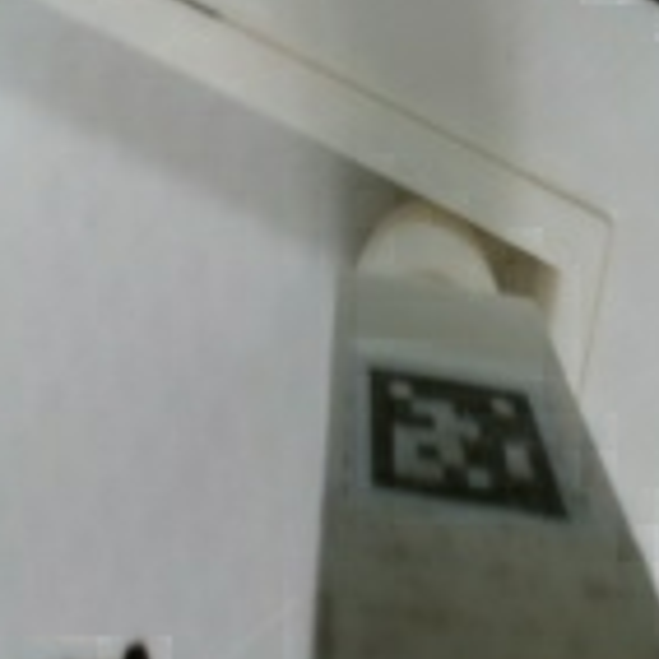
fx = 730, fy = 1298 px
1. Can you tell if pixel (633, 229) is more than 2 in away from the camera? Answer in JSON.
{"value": true}
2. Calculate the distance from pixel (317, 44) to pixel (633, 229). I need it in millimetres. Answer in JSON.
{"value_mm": 56}
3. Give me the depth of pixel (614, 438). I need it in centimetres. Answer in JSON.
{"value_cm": 12.3}
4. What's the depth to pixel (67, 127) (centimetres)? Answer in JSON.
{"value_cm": 15.6}
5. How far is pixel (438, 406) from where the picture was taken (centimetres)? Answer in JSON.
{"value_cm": 8.7}
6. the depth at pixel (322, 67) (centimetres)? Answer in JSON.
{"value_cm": 12.3}
